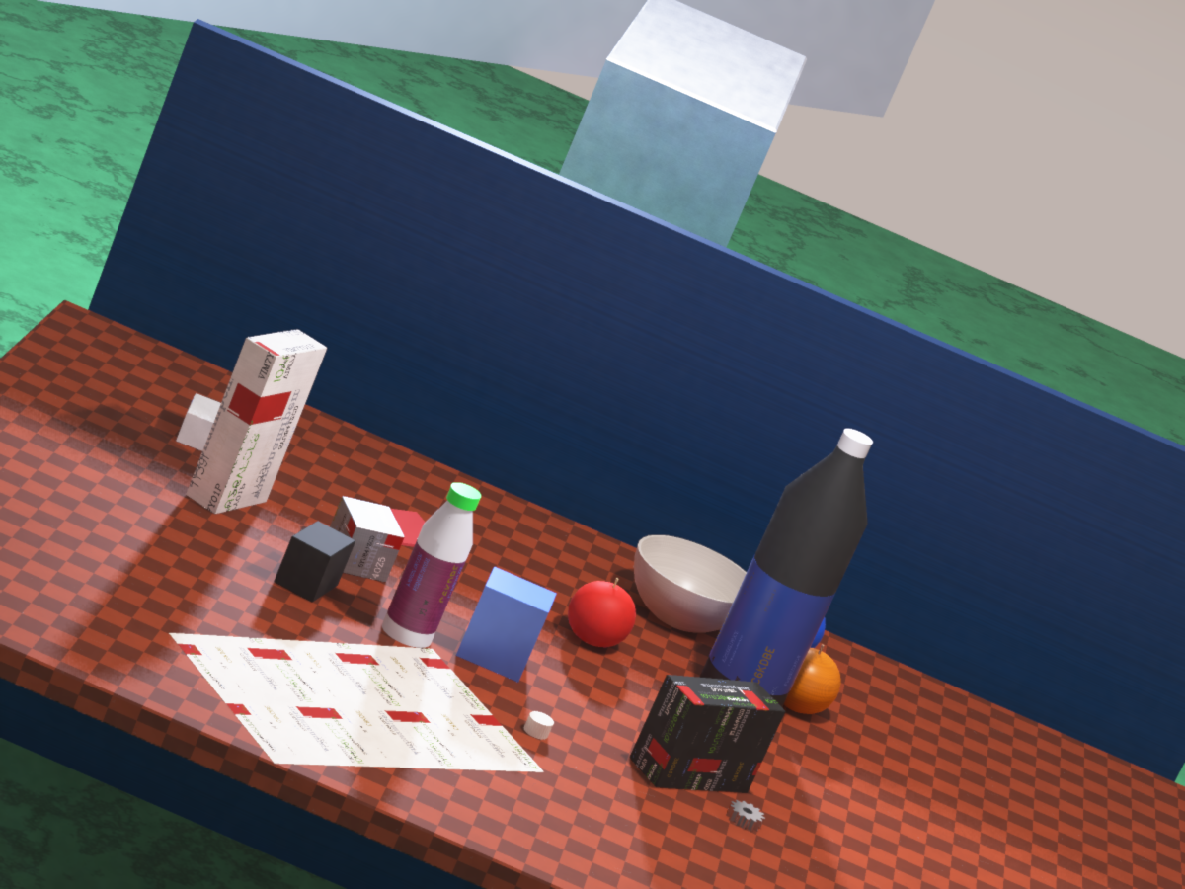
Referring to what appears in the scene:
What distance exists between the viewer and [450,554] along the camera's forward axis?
3218mm

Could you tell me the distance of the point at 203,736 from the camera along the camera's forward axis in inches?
115.41

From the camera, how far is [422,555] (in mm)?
3225

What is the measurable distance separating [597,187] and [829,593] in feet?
7.545

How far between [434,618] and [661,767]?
0.863ft

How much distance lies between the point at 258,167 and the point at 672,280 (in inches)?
19.20

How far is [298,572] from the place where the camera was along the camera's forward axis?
325.1 cm

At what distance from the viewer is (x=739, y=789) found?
323.8cm

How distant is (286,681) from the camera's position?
10.112ft

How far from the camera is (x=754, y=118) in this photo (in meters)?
5.512

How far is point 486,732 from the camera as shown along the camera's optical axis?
3.146 metres

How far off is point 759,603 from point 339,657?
0.439 metres

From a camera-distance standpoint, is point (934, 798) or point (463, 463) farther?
point (463, 463)

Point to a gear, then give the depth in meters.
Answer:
(745,815), 3.175 meters

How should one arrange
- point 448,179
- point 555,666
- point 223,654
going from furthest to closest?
point 448,179 → point 555,666 → point 223,654

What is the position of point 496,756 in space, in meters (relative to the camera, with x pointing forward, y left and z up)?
(3.110, 0.088, -0.284)

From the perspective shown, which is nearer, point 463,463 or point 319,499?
point 319,499

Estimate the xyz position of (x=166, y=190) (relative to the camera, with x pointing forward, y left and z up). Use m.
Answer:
(3.893, 0.486, 0.290)

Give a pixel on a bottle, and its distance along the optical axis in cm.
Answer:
[795, 573], 332.6 cm
